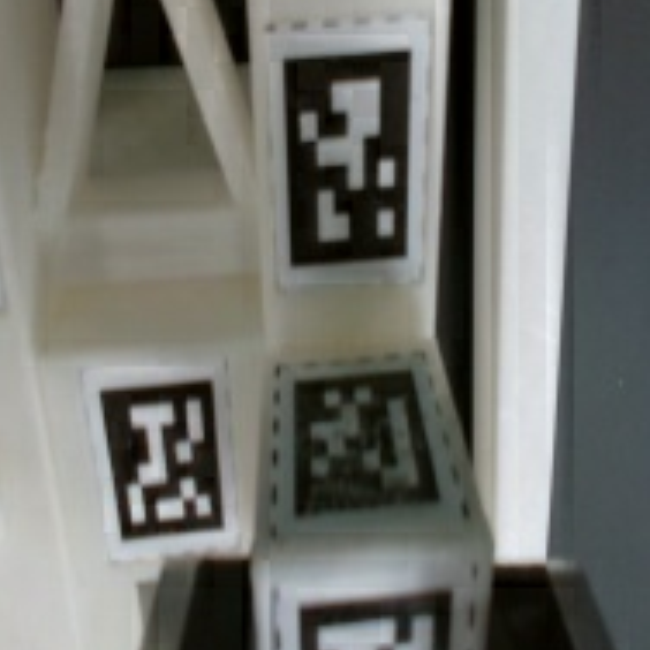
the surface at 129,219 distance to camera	0.115 meters
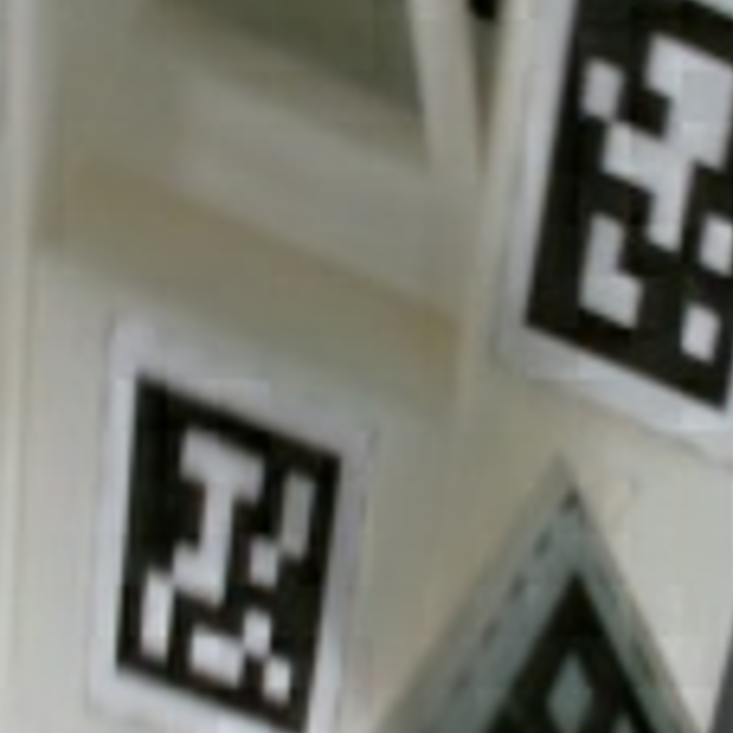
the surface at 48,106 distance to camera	0.115 meters
